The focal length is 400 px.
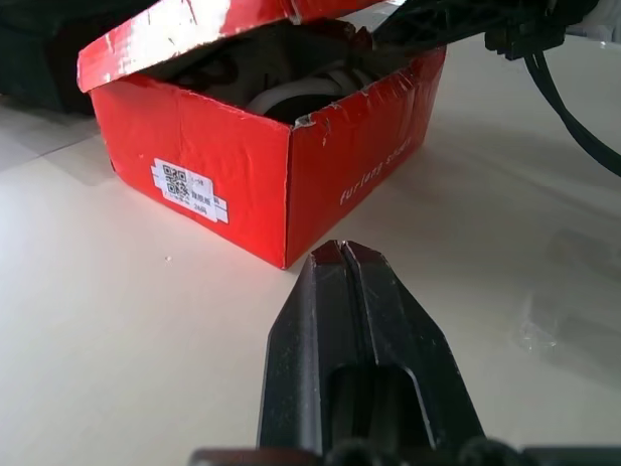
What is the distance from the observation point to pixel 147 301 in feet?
0.619

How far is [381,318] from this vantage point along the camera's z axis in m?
0.065

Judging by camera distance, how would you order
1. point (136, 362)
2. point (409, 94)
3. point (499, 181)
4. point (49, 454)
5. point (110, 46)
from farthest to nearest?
point (499, 181) > point (409, 94) > point (110, 46) > point (136, 362) > point (49, 454)

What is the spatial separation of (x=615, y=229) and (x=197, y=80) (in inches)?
10.82

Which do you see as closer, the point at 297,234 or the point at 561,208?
the point at 297,234

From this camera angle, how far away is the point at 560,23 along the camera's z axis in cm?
18.3

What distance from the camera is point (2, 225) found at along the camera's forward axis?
226 millimetres

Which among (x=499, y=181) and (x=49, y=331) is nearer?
(x=49, y=331)

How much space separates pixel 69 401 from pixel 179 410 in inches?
1.66

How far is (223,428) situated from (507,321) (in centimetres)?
13.7

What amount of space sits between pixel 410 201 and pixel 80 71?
0.208m

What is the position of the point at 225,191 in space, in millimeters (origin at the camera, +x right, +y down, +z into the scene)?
(-43, -21, 201)

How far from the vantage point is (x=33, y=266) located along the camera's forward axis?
0.202 meters

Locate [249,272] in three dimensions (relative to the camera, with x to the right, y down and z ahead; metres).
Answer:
(-0.032, 0.020, 0.206)

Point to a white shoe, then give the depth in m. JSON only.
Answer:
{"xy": [303, 90], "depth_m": 0.237}

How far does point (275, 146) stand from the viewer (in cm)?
16.6

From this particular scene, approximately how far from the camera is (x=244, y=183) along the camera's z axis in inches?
7.45

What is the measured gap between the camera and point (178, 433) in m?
0.141
